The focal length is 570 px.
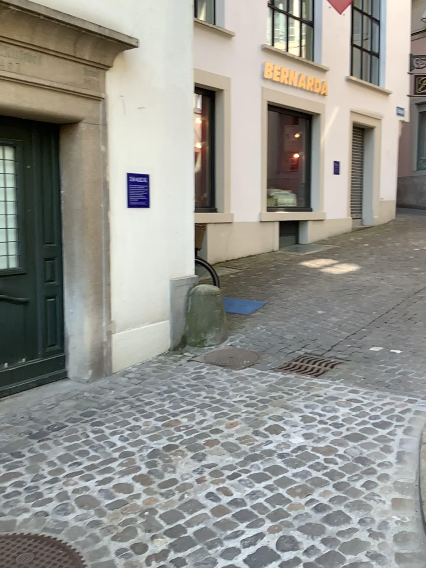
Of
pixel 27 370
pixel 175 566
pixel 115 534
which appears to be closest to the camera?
pixel 175 566

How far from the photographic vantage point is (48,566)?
2.23 metres

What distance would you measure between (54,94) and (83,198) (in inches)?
30.2

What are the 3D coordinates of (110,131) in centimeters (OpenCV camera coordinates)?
(-79, -117, 440)

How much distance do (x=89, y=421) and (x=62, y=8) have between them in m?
2.70

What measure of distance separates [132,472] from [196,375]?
161cm

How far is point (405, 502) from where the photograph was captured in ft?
8.35

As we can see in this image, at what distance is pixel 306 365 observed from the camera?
14.9 feet

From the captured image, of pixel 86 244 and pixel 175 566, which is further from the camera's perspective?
pixel 86 244

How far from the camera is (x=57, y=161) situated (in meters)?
4.29

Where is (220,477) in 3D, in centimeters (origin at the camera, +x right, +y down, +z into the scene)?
(4, 94, 283)

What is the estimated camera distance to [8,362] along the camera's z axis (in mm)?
4112

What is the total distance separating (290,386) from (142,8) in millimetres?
3221

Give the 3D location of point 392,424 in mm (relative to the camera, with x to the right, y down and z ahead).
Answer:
(1032, 805, 3338)

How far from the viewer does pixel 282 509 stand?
2536mm

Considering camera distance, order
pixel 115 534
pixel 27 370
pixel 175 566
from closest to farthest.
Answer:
pixel 175 566, pixel 115 534, pixel 27 370

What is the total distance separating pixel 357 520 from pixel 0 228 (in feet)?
9.72

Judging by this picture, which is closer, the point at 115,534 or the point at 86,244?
the point at 115,534

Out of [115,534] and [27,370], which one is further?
[27,370]

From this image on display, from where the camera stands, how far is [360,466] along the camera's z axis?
2868 mm

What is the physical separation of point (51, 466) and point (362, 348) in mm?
2794

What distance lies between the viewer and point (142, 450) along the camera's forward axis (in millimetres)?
3168

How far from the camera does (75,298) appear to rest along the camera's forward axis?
435 cm
